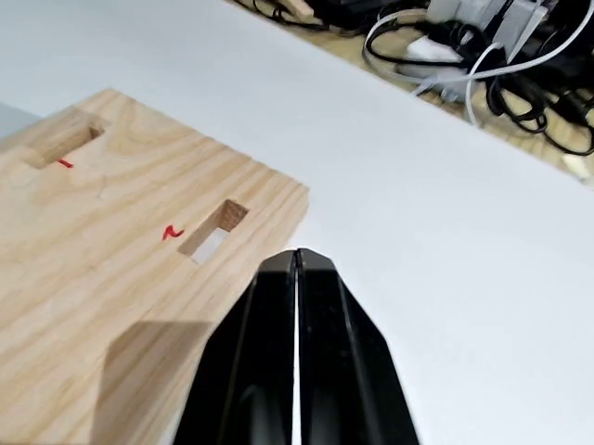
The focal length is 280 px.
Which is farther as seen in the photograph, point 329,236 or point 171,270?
point 329,236

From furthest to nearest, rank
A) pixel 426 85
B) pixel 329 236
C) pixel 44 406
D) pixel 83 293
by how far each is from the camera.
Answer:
pixel 426 85 > pixel 329 236 > pixel 83 293 > pixel 44 406

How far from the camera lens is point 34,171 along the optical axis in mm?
138

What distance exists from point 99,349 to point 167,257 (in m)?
0.043

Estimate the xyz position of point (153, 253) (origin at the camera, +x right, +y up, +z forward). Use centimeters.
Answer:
(-6.5, -0.7, 12.8)

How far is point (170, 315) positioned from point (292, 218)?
81mm

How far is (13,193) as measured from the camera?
5.10 inches

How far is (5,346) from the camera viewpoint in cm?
9.6

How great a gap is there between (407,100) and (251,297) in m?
0.282

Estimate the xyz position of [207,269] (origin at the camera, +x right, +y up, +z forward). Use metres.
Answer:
(-0.041, -0.014, 0.130)

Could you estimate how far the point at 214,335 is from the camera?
6.5 centimetres

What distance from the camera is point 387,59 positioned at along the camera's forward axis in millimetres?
321

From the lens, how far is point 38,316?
0.336ft

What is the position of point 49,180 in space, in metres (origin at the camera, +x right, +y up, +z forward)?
(-0.122, 0.029, 0.138)

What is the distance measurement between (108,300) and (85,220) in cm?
4.6

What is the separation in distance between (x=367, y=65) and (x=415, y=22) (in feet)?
0.494

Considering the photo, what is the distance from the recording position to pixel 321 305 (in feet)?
0.225

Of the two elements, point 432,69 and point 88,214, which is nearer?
point 88,214

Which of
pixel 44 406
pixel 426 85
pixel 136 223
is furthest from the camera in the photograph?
pixel 426 85

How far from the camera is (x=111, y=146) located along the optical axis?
159 millimetres

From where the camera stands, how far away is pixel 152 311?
0.112m

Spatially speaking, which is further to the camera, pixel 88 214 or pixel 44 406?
pixel 88 214

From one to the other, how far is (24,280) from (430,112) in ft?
1.038
